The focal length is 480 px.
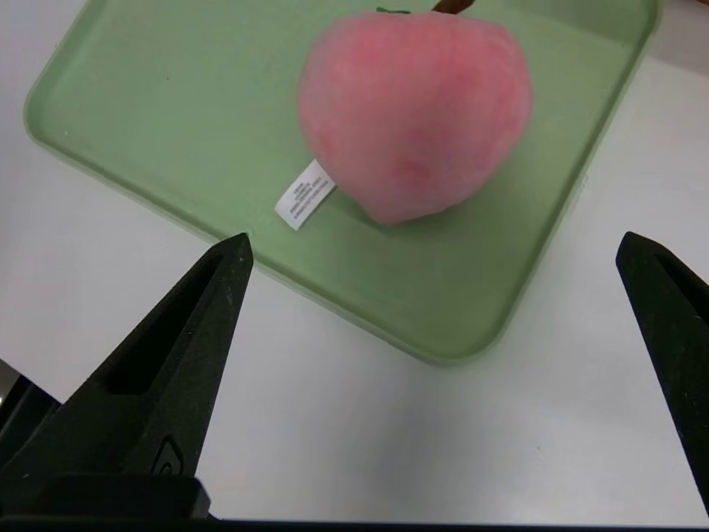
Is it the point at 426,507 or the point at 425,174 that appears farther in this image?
the point at 426,507

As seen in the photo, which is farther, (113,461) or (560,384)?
(560,384)

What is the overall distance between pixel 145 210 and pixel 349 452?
0.214m

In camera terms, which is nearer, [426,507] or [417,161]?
[417,161]

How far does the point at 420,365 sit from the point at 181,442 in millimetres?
207

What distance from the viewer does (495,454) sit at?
25.7 cm

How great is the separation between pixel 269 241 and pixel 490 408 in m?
0.169

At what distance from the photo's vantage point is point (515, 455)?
0.832 feet

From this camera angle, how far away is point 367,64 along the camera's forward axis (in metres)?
0.223

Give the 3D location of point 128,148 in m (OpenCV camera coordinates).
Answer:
(-0.160, -0.083, 0.354)

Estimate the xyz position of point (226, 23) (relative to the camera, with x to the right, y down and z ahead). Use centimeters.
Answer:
(-9.2, -17.6, 35.4)

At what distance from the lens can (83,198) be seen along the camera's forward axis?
0.357 metres

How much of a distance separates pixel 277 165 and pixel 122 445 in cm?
27.1

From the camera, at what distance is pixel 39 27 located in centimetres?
40.0

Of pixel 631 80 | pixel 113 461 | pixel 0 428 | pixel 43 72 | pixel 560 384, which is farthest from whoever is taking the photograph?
pixel 0 428

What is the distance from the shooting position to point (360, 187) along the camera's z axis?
0.254m

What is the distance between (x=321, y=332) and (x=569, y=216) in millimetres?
162

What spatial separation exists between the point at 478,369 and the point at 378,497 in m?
0.092

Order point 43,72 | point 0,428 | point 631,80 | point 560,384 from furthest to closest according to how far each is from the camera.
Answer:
1. point 0,428
2. point 43,72
3. point 631,80
4. point 560,384

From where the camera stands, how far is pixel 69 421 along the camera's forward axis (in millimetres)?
71

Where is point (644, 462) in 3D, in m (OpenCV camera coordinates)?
(0.152, 0.103, 0.237)

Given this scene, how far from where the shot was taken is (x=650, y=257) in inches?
3.95

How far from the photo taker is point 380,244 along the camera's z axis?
0.294m
